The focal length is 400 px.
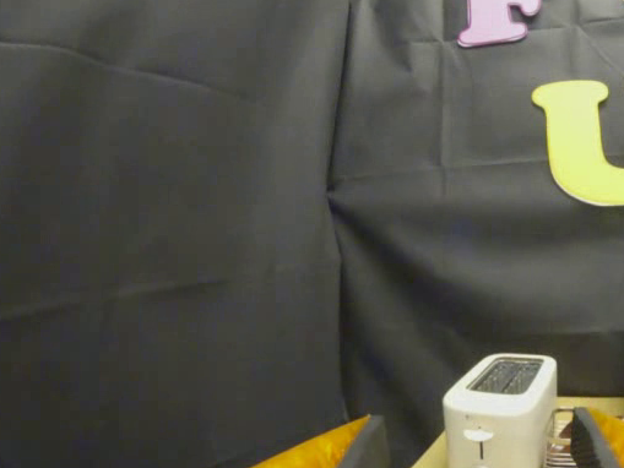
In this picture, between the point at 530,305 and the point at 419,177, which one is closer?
the point at 530,305

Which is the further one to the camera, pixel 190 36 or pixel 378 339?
pixel 378 339

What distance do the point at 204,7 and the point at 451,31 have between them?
25.22 inches

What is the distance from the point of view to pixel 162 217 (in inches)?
24.88

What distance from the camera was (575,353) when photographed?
2.029 ft

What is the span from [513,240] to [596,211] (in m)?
0.187

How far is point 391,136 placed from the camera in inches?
35.46

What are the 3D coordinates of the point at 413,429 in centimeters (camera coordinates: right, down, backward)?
(21.3, 56.4, -86.3)

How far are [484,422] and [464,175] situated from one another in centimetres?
58.1

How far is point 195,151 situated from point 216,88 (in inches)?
6.11

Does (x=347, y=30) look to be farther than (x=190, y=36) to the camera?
Yes

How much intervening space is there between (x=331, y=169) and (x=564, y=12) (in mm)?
760

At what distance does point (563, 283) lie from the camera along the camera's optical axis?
0.644m

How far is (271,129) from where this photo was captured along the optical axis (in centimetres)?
82.7

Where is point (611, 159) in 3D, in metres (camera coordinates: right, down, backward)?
(0.589, -0.184, -0.610)

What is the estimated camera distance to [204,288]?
2.203 feet

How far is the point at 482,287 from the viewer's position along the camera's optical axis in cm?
74.3

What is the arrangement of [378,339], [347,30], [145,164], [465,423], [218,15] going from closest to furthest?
1. [465,423]
2. [145,164]
3. [218,15]
4. [378,339]
5. [347,30]

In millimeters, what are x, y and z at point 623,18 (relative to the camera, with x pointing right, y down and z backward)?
(674, -632, -593)

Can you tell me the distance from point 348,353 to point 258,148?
0.586m

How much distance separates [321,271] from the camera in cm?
88.5

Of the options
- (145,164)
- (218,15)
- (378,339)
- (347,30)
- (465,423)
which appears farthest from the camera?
(347,30)

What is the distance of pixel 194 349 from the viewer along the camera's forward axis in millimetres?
635
